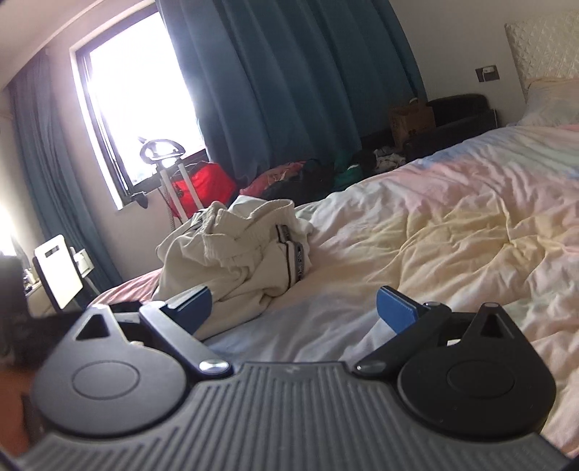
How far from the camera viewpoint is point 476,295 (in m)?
0.254

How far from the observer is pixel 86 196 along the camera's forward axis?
1594 millimetres

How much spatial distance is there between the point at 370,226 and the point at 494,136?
63.5cm

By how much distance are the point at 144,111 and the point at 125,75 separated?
0.381 metres

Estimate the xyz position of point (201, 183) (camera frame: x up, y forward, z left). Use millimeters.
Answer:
(217, 1375, 500)

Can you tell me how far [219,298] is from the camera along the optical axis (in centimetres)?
41.0

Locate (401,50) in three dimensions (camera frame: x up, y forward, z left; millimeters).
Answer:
(1317, 1621, -811)

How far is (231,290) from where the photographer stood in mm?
421

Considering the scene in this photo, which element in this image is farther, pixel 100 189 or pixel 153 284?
pixel 100 189

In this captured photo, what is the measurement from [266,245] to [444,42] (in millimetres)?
1784

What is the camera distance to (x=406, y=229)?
0.478 meters

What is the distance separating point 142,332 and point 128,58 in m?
2.257

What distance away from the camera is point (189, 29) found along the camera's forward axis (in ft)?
4.401

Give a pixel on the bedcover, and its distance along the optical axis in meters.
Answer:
(452,232), 0.403 meters

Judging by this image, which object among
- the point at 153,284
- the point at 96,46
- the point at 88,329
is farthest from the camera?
the point at 96,46

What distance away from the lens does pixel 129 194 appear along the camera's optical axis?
1745mm

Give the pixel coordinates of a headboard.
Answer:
(543, 47)

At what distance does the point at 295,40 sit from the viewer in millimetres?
1490

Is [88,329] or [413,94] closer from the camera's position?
[88,329]
